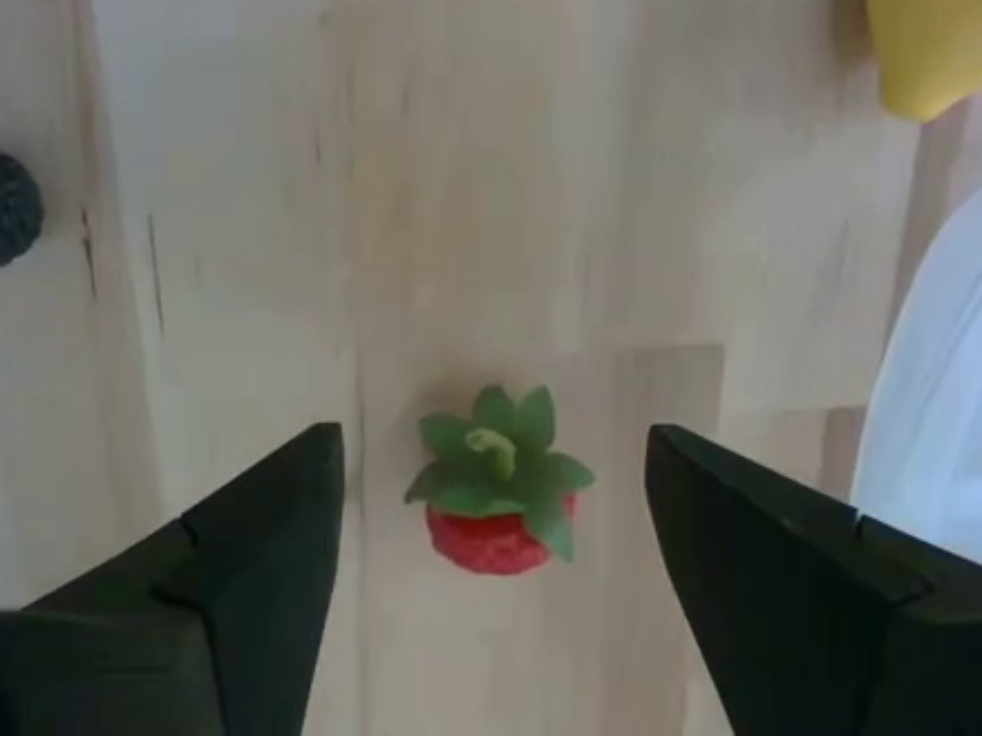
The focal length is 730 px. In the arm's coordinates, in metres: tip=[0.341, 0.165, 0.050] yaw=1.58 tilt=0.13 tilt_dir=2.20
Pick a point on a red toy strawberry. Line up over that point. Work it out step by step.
Red toy strawberry: at (497, 486)
Spot straight below the gripper: (462, 340)
Error right in the image ≈ 0.004 m
Error up in the image ≈ -0.024 m
Image right, in the arm's axes = (cos(yaw), sin(yaw)) = (cos(1.58), sin(1.58)) = (-0.009, 1.000)
Image up, in the arm's axes = (-sin(yaw), cos(yaw)) = (-1.000, -0.009)
Move = error right × image right + error up × image up = 0.004 × (-0.009, 1.000) + (-0.024) × (-1.000, -0.009) = (0.024, 0.004) m
New position = tip + move = (0.341, 0.165) + (0.024, 0.004) = (0.365, 0.169) m
Distance to move = √(0.024² + 0.004²) = 0.024 m
Lined up before the move (within 0.02 m)? 0.024 ≥ 0.02, so no
